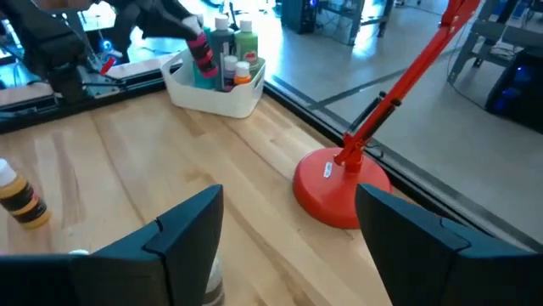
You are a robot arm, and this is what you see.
Report the horizontal and vertical correction that brings the gripper in line with the bottle near (21, 202). Measure in mm. Return JSON. Positive means left and up. Answer: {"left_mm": 315, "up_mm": -122}
Tell me the distance from the camera to the bottle near (21, 202). Measure in mm. Return JSON. Answer: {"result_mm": 334}
